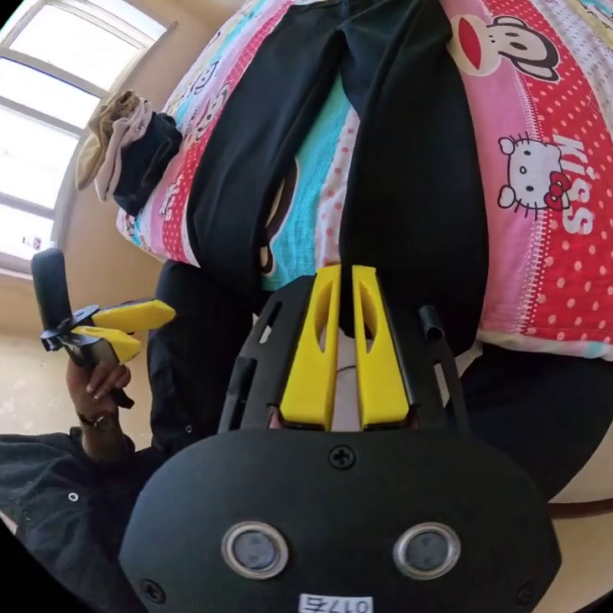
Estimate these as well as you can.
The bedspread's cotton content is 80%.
What's the camera's distance to the spot at x=283, y=299, in millimetres? -> 101
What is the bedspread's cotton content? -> The bedspread's cotton content is 80%.
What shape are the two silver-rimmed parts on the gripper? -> Round, like circles
What distance is the spot at x=201, y=208 from the camera at, in millimetres? -> 313
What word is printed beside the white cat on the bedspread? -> The word "KISS" is printed beside the white cat.
How far is the black pants located at x=408, y=183 located from the spot at x=151, y=191, in millimetres? -> 630
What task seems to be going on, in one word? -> Folding
am i right that the spot at x=323, y=201 is further from camera than the black pants located at x=408, y=183
Yes or no? -> yes
